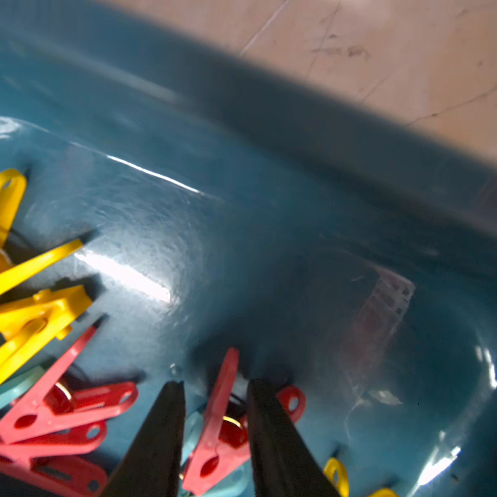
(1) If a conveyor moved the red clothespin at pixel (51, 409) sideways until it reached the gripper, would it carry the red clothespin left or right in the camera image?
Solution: Right.
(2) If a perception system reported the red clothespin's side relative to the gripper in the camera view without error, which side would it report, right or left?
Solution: Left.
